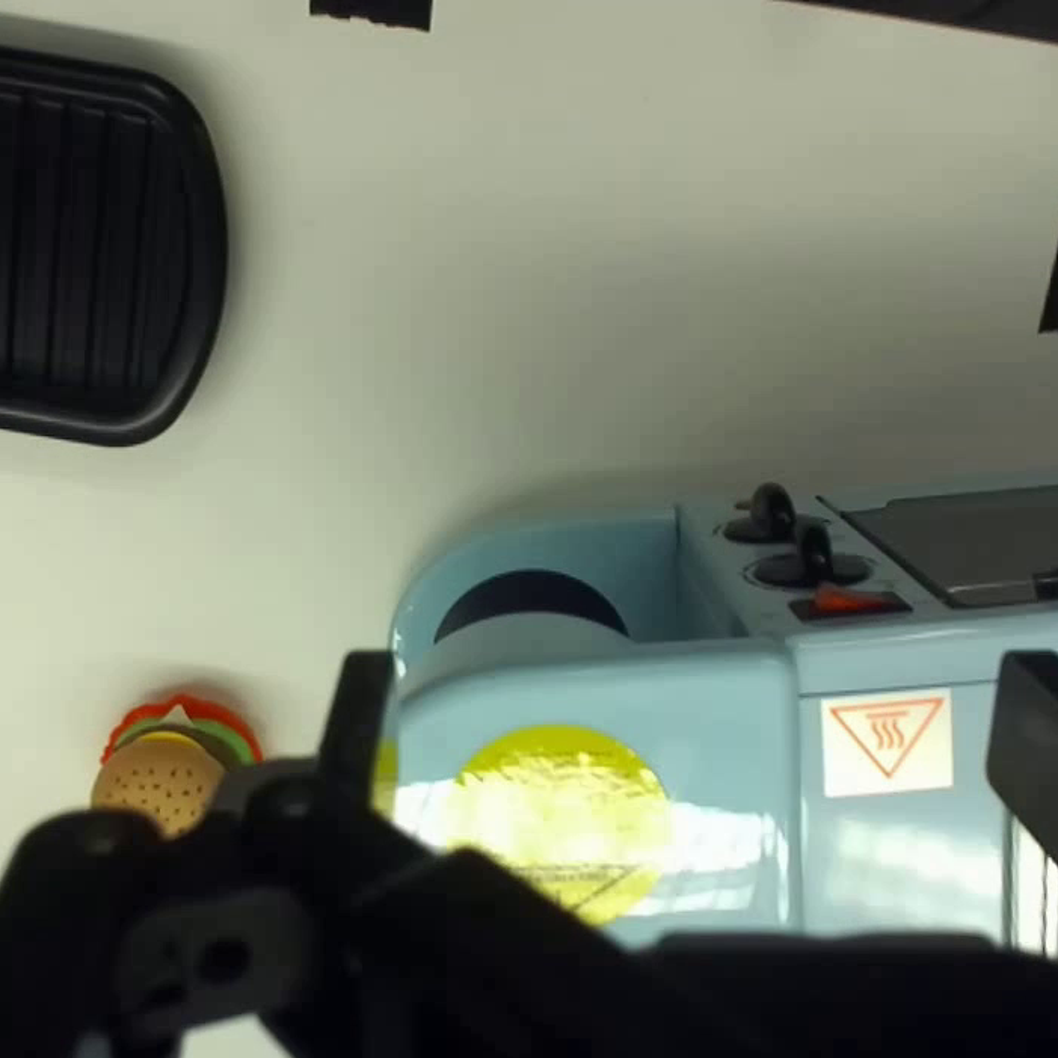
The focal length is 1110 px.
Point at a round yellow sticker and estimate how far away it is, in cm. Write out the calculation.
Pixel: (562, 805)
Opposite edges: (473, 757), (663, 866)
Apparent size = √((663 − 473)² + (866 − 757)²) = 219 px
Physical size ≈ 6.3 cm
Distance = focal length × physical size ÷ apparent size = 1110 × 6.3 ÷ 219 = 31.9 cm
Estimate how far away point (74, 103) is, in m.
0.463
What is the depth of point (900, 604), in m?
0.316
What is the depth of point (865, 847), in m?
0.318
